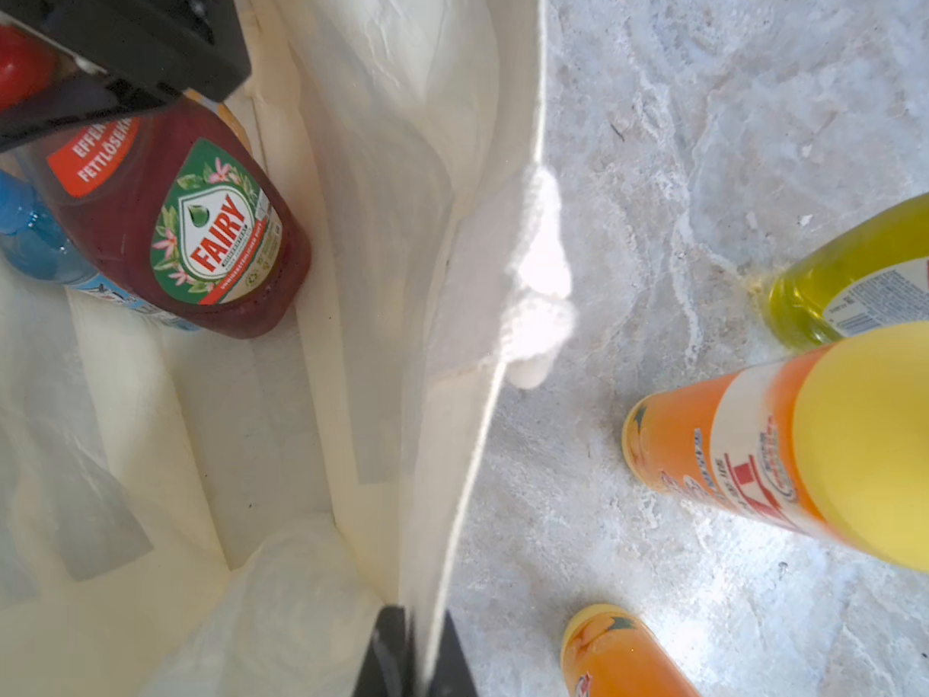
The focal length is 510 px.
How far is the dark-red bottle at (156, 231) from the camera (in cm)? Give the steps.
Physical span ≈ 8.5 cm
Edges: (103, 273), (252, 158)
Span in pixels = sqrt((252 - 103)^2 + (273 - 158)^2) = 188 px
Depth = focal length * physical span / span in pixels = 510 * 8.5 / 188 = 23.1 cm
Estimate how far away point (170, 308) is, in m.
0.25
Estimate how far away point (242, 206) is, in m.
0.25
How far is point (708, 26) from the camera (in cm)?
33.2
